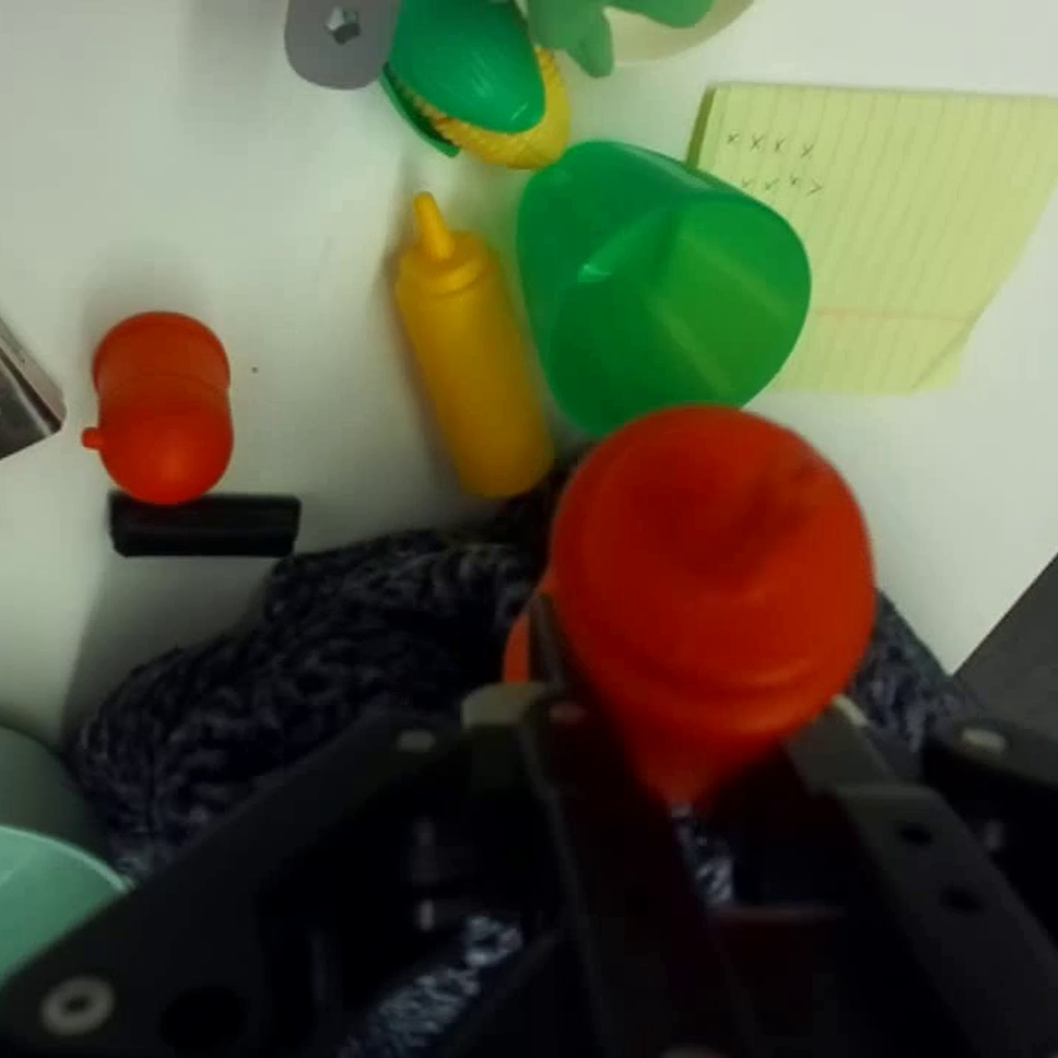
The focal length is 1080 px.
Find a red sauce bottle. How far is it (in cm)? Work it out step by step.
Position in the image: (716, 567)
Opposite edges: (611, 437), (804, 725)
Size in pixels = sqrt((804 - 611)**2 + (725 - 437)**2) = 347 px
True size ~ 4.0 cm
Depth = focal length * true size / size in pixels = 1080 * 4.0 / 347 = 12.4 cm
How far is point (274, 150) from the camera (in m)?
0.328
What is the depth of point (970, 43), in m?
0.355
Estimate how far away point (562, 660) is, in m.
0.140
